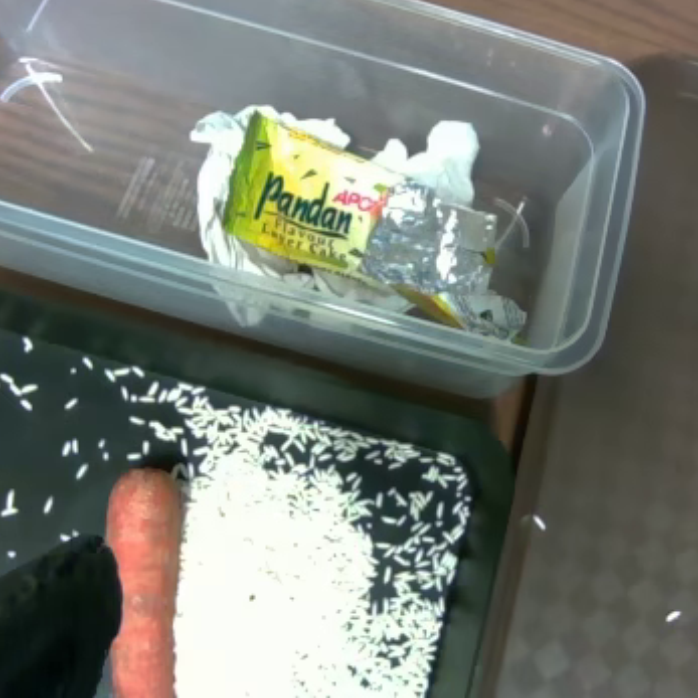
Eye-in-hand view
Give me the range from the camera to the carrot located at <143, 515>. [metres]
Roughly 0.252 m from the viewpoint.

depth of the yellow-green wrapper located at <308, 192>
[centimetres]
Estimated at 27.9 cm.

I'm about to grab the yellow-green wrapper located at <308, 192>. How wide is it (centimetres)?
About 6.2 cm across.

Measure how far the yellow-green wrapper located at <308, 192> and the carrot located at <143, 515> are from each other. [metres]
Looks like 0.147 m.

